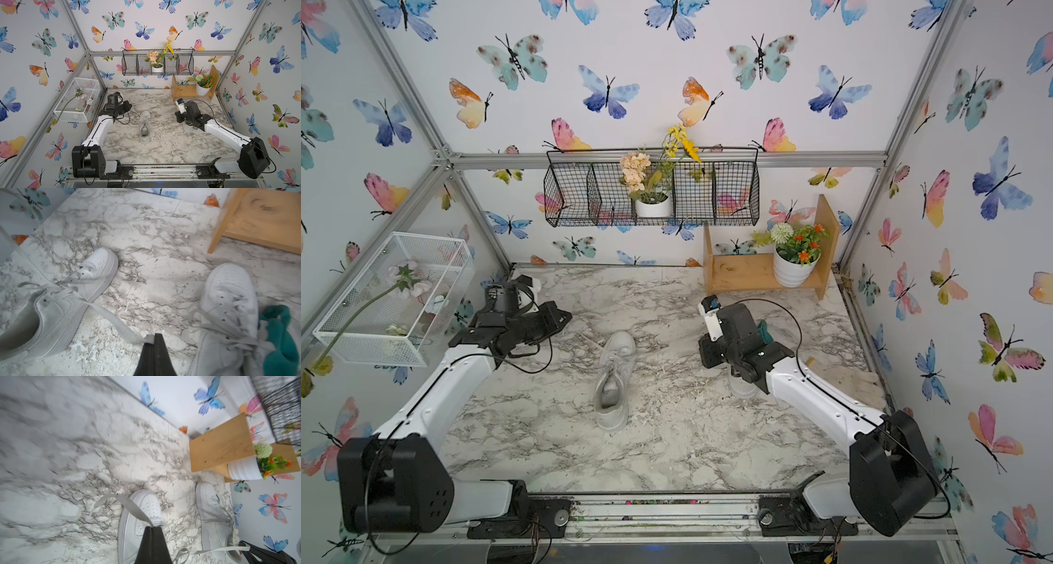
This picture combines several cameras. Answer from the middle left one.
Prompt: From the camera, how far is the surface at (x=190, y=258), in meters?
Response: 0.30m.

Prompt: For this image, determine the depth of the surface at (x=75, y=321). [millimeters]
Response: 255mm.

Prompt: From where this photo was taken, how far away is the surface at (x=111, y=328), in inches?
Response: 10in.

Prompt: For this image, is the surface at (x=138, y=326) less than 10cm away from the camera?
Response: No.

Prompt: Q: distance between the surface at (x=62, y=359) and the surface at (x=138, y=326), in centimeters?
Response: 19cm.

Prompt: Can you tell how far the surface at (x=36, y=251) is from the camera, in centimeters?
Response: 39cm.

